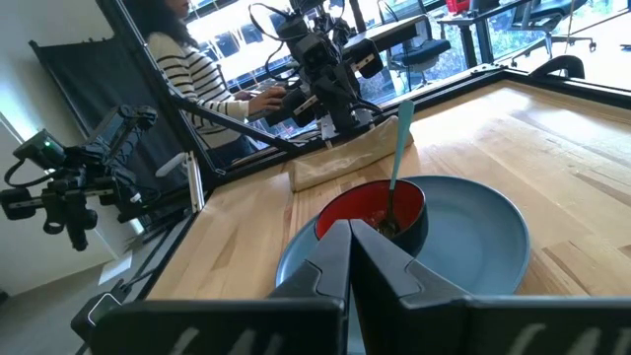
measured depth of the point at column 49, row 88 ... 255 centimeters
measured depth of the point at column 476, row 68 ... 82 centimeters
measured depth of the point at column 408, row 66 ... 311 centimeters
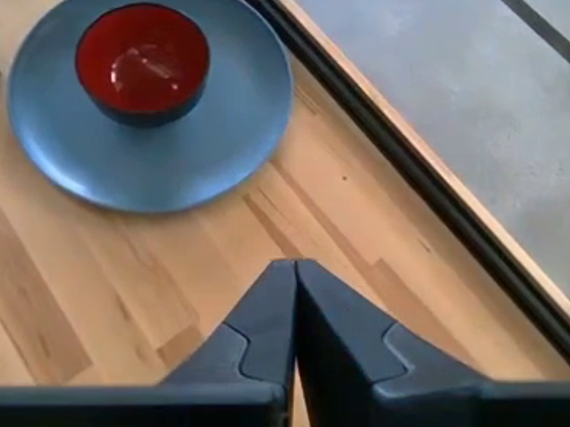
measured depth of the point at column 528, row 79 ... 181 centimeters
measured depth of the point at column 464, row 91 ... 175 centimeters
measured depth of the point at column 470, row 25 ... 187 centimeters
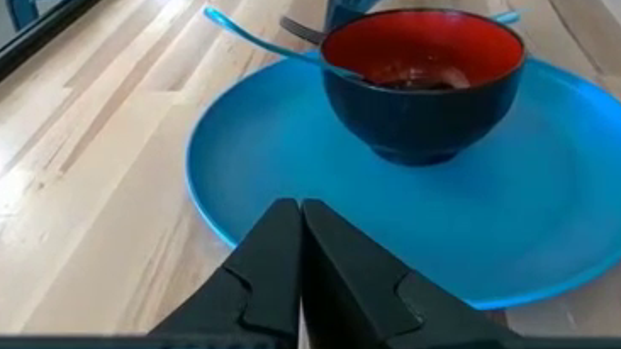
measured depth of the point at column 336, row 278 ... 8 centimeters
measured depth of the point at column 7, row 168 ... 35 centimeters
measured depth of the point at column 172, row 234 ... 29 centimeters
